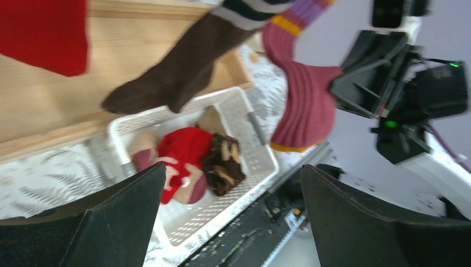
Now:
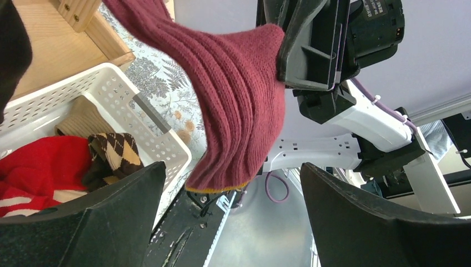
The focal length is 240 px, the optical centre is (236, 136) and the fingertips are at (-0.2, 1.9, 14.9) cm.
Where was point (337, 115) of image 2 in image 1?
[410, 159]
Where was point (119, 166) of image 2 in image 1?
[228, 159]
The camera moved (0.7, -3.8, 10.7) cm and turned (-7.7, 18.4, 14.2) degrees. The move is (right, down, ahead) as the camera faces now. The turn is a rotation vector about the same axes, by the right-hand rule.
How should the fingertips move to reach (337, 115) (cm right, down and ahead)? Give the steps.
In image 1: (410, 159)
Lens distortion: too large to triangulate
Estimated depth ~ 34.1 cm
Right of the camera = (x - centre x) * depth / focal length = (337 - 236) * 34.1 / 240 = 14.4 cm
Down from the camera = (y - centre y) * depth / focal length = (115 - 136) * 34.1 / 240 = -3.0 cm
From the fingertips = (right, down, depth) - fingertips = (14.4, -3.0, 34.1) - (-0.2, 1.9, 14.9) = (14.6, -4.9, 19.2) cm
If I closed now, would that point be between the fingertips? no
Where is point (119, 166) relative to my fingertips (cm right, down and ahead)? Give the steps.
In image 1: (228, 159)
Lens distortion: small
Corrected for the turn = (228, 159) rotated by (7.7, -18.4, -14.2) degrees = (150, 138)
Shift in x = 150 - 119 = 31 px
Pixels from centre = 150 - 236 = -86 px
Depth = (focal length * move right - pixels from centre * move ahead) / shift = (240 * 0.7 - (-86) * 10.7) / 31 = (168 - (-920.2)) / 31 = 1088.2 / 31 = 35.1 cm
Right of the camera ~ -17.4 cm
Down from the camera ~ 4.4 cm
From the fingertips = (right, down, depth) - fingertips = (-17.4, 4.4, 35.1) - (-0.2, 1.9, 14.9) = (-17.2, 2.5, 20.2) cm
If I closed now, would that point be between the fingertips? no
